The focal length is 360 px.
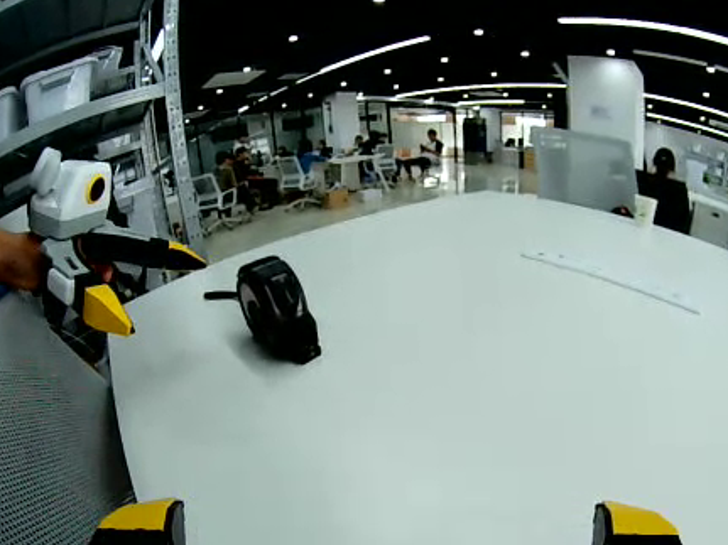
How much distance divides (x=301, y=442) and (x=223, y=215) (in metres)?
4.728

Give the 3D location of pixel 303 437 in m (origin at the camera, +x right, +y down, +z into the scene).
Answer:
(-0.043, 0.111, 0.222)

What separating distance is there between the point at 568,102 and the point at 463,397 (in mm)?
5382

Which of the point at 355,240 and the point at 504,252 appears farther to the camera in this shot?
the point at 355,240

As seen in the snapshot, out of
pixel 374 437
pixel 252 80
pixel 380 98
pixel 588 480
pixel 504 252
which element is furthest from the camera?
pixel 380 98

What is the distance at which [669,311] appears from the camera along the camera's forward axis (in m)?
0.333

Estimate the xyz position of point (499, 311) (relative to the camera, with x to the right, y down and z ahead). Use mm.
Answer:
(144, 39, 362)

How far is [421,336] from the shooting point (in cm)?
32.8

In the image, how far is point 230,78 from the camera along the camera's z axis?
421.1 centimetres

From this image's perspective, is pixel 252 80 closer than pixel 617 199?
No

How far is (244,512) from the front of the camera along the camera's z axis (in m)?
0.166

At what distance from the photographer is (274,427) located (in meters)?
0.232

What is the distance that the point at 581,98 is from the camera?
3906mm

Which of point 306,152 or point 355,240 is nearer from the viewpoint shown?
point 355,240

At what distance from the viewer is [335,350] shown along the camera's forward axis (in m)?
0.320

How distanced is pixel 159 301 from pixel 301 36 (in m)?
4.437

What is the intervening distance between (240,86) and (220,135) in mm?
844

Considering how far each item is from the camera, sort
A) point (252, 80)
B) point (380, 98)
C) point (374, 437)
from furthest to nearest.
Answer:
point (380, 98), point (252, 80), point (374, 437)

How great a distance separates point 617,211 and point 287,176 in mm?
4395

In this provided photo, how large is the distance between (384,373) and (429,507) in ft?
0.420

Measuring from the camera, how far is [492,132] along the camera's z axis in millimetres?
5198

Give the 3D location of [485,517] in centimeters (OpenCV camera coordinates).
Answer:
(6.4, 13.0, 15.0)

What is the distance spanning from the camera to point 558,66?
396.1 cm
